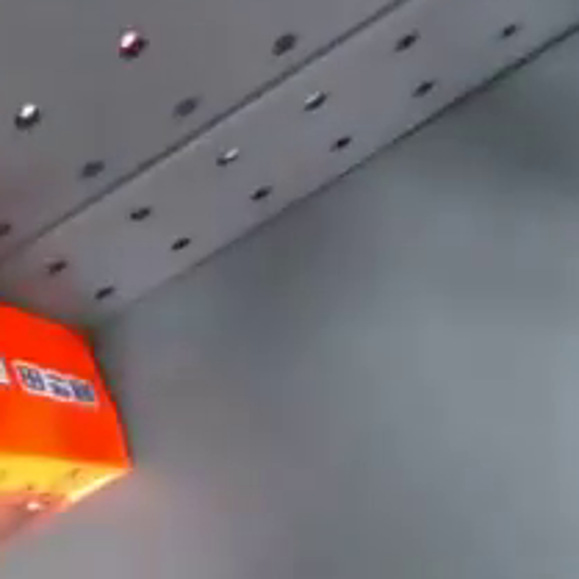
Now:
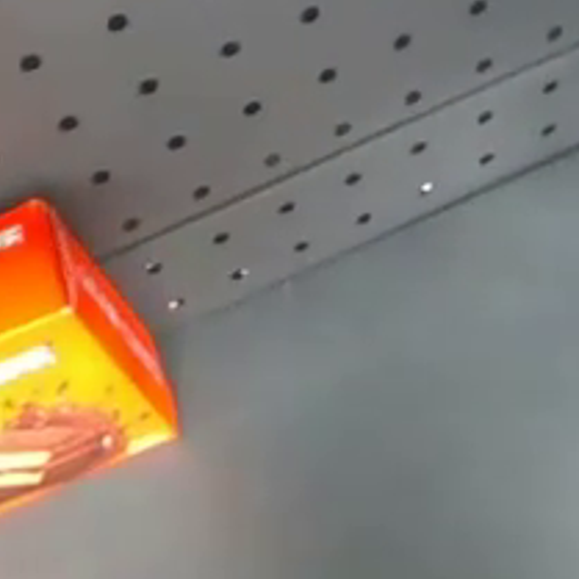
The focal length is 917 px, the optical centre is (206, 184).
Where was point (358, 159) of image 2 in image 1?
[317, 75]
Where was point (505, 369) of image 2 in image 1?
[556, 343]
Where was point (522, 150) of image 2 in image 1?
[554, 13]
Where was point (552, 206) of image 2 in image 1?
out of view
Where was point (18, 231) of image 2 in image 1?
out of view
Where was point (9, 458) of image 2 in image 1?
out of view
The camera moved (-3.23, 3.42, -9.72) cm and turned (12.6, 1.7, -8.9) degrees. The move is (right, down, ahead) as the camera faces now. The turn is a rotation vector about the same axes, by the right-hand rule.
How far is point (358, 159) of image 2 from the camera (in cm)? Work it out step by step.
Match in image 1: (317, 75)
Lens distortion: small
With the camera's turn undone = (317, 75) rotated by (-12.6, -1.7, 8.9) degrees = (289, 293)
Parallax in y = 293 - 159 = 134 px
Pixels from centre = 293 - 184 = 109 px
Depth = (focal length × move down - pixels from centre × move ahead) / parallax = (917 × 3.42 - 109 × (-9.72)) / 134 = (3136.14 - (-1059.48)) / 134 = 4195.62 / 134 = 31.3 cm
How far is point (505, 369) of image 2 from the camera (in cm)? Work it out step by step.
Match in image 1: (556, 343)
Lens distortion: small
With the camera's turn undone = (556, 343) rotated by (-12.6, -1.7, 8.9) degrees = (502, 614)
Parallax in y = 614 - 369 = 245 px
Pixels from centre = 614 - 184 = 430 px
Depth = (focal length × move down - pixels from centre × move ahead) / parallax = (917 × 3.42 - 430 × (-9.72)) / 245 = (3136.14 - (-4179.6)) / 245 = 7315.74 / 245 = 29.9 cm
